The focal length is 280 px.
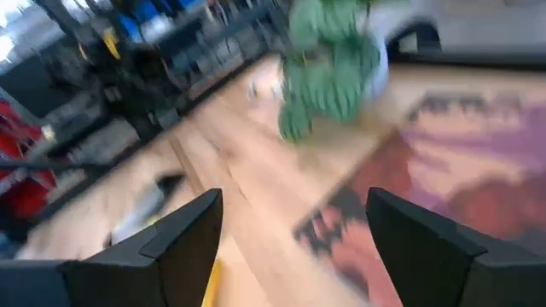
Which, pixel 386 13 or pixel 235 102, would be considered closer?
pixel 386 13

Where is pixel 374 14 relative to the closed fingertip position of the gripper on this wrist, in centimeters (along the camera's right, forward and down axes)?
(10.6, 20.5, -17.8)

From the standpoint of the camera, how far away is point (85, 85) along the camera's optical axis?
0.477 metres

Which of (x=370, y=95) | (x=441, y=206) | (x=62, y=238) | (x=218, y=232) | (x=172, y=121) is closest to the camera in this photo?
(x=218, y=232)

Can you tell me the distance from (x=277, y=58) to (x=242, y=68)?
0.116 m

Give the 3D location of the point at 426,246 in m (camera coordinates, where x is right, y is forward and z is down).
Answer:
(0.040, 0.072, 0.024)

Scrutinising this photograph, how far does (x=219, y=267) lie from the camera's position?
0.245 metres

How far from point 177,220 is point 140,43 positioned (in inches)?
21.56

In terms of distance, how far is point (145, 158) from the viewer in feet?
2.069

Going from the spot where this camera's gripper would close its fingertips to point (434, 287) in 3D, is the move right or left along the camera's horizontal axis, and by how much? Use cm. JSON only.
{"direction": "right", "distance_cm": 3.0}

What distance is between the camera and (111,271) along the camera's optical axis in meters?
0.042

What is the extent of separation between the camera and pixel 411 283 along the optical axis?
0.257ft

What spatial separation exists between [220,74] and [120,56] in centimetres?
34.2

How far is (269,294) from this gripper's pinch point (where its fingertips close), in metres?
0.127

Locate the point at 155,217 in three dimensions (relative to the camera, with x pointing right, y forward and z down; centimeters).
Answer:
(-17.0, 40.2, 9.1)

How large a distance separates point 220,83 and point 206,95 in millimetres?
52

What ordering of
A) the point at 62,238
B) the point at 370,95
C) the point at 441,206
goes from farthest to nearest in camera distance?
the point at 62,238 → the point at 370,95 → the point at 441,206

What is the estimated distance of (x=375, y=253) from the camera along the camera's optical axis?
0.590ft

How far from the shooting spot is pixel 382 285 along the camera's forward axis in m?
0.165

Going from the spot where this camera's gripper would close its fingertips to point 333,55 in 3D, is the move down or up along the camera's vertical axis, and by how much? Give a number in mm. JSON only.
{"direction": "up", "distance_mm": 135}

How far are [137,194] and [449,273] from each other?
52.2 centimetres

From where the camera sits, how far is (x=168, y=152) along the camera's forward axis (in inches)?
22.98

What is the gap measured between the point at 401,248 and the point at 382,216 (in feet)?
0.043

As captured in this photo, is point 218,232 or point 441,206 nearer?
point 218,232

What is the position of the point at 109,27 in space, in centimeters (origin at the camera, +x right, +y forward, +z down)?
(-28.9, 48.8, -22.5)

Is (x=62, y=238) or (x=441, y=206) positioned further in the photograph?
(x=62, y=238)

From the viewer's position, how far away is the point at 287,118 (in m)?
0.338
